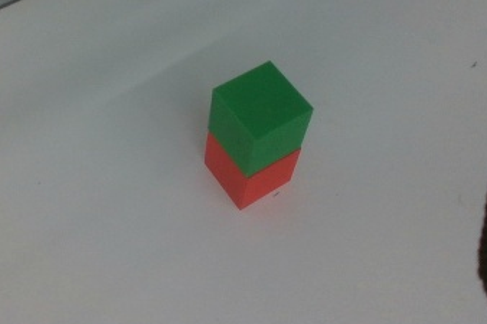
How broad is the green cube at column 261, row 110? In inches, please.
roughly 2.6 in
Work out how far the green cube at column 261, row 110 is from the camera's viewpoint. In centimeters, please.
roughly 42.8 cm
